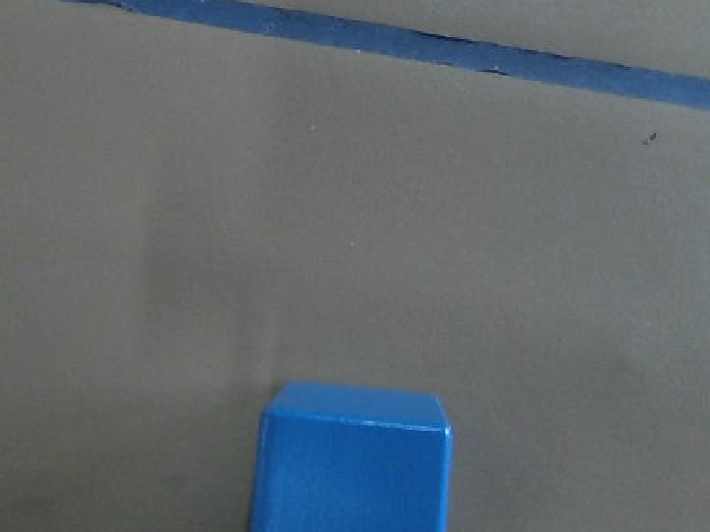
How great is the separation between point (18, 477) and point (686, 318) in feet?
0.727

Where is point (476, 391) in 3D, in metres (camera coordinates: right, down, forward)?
(0.039, 0.040, 0.245)

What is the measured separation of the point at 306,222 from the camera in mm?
246

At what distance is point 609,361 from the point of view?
244 mm

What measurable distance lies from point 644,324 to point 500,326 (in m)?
0.046

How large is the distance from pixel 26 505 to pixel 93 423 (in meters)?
0.034

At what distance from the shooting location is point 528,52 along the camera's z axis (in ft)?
0.803

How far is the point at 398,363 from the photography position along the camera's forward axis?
24.5cm

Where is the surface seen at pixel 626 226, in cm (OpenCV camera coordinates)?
(8.8, -1.3, 24.4)

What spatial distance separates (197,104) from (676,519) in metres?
0.204

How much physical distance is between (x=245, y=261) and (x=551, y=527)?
130mm

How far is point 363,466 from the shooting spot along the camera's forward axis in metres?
0.194

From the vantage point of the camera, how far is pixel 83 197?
0.812 feet

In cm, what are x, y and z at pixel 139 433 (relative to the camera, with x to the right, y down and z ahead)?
(-7.0, 5.4, 24.7)

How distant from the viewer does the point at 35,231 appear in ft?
0.813

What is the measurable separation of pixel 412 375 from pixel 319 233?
55mm

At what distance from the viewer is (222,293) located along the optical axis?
24.7 cm

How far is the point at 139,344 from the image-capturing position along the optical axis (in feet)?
0.811
